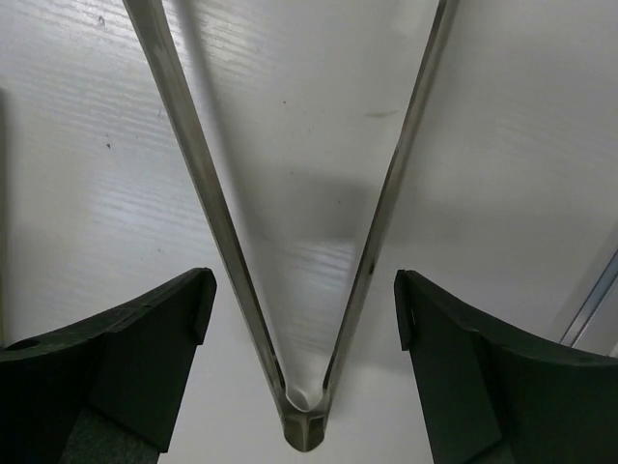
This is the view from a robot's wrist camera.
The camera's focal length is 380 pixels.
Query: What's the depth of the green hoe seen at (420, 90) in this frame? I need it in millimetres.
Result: not in view
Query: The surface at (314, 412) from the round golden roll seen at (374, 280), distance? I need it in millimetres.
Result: not visible
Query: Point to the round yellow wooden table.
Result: not in the image
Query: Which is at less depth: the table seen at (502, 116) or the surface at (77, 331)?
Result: surface at (77, 331)
